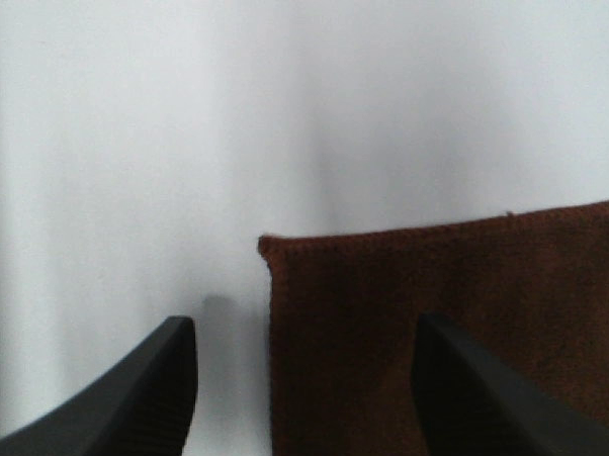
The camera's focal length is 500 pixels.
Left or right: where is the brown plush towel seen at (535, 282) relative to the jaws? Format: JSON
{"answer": "right"}
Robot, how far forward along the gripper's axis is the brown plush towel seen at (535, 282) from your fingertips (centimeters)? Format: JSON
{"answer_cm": 2.8}
